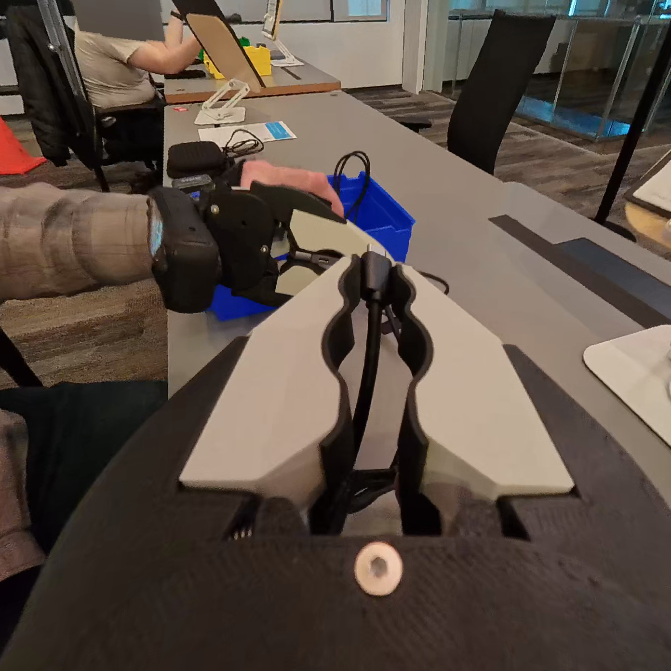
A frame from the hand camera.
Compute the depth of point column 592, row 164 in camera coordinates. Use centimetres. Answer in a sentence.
Seen from the camera, point column 592, row 164 lies at a depth of 268.8 cm.

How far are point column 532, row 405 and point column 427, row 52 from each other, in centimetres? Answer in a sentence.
The vector from point column 532, row 405 to point column 427, row 52 has a length of 581.7 cm.

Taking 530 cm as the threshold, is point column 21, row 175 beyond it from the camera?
no

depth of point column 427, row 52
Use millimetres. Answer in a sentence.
Point column 427, row 52 has a depth from the camera of 4509 mm.

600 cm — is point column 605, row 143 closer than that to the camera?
yes

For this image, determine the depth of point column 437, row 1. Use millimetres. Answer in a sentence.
The camera is separated from point column 437, row 1 by 4131 mm.

